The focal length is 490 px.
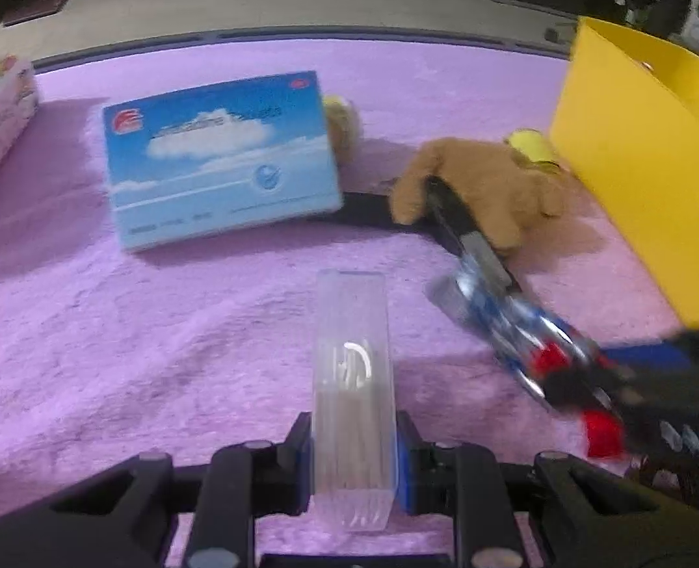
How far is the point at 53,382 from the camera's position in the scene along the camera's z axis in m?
0.19

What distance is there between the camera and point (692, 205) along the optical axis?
0.24m

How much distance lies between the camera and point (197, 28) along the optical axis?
1361 millimetres

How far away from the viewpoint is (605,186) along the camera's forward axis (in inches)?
12.31

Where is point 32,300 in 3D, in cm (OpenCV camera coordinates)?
(-16.9, 0.7, 21.6)

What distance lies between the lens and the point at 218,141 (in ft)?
0.78

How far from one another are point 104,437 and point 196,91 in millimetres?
178

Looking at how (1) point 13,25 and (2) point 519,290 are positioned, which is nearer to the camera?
(2) point 519,290

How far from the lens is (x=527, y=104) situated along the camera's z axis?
1.377 ft

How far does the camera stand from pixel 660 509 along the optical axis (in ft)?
0.21

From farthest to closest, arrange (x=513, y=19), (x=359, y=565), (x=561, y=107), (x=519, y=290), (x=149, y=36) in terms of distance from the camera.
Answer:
(x=513, y=19), (x=149, y=36), (x=561, y=107), (x=519, y=290), (x=359, y=565)

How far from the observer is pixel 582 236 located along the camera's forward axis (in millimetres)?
303

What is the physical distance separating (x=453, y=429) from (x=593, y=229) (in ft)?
0.64

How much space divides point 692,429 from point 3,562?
145mm

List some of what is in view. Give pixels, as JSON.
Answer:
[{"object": "clear plastic box", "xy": [351, 379]}]

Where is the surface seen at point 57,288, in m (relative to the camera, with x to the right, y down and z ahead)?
(-0.156, 0.001, 0.224)

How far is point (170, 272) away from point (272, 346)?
0.230 feet

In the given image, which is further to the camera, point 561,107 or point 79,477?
point 561,107
